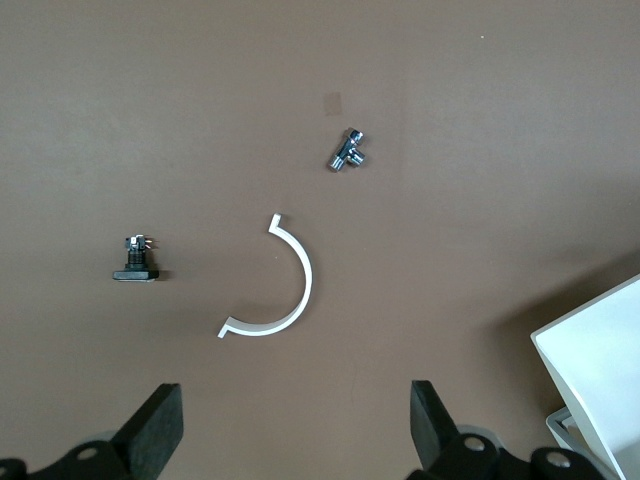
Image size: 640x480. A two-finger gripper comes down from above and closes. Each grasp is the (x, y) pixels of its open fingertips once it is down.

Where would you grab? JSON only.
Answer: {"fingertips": [[130, 230], [151, 286]]}

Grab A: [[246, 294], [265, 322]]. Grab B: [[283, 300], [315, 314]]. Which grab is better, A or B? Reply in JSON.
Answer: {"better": "B", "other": "misses"}

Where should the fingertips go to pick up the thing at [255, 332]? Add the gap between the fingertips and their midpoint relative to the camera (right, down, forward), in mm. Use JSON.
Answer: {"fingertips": [[293, 296], [312, 305]], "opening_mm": 30, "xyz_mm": [-28, 81, 558]}

